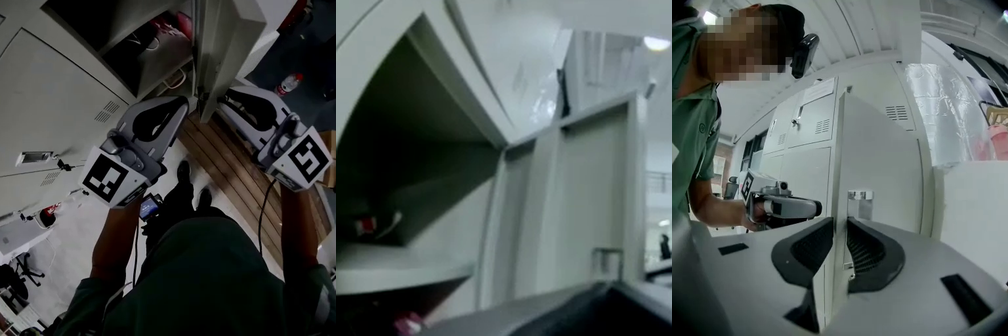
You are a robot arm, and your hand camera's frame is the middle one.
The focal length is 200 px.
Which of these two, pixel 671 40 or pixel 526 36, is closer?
pixel 526 36

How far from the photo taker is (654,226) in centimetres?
467.1

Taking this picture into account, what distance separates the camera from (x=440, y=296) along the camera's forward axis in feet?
1.178

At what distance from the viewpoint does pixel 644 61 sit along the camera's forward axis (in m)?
3.295

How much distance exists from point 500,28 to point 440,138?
0.232 meters

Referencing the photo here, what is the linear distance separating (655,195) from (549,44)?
630.8 centimetres

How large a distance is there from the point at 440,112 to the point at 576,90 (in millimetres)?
4674

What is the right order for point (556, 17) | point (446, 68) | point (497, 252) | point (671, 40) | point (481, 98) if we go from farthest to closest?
point (671, 40)
point (556, 17)
point (497, 252)
point (481, 98)
point (446, 68)

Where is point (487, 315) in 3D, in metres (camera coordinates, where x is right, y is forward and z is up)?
(-0.011, 0.071, -0.055)

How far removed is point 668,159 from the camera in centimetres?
495.4

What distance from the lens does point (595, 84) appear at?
4.248 m

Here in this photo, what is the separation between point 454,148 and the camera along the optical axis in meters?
0.440

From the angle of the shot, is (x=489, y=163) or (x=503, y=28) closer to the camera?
(x=503, y=28)

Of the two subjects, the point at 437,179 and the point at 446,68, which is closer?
the point at 446,68

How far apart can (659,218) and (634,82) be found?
165.75 inches

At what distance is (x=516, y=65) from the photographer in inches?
13.28

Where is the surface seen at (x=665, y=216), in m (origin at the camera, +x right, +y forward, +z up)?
(4.771, 4.558, -1.510)

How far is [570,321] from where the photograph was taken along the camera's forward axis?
2.52 inches

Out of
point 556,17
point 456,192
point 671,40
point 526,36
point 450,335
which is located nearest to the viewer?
point 450,335

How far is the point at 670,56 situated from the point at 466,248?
4.838 meters

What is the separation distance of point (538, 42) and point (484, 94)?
0.245m

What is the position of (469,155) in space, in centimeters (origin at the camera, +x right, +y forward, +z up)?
(-6.7, 42.0, 2.4)

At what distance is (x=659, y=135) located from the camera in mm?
5026
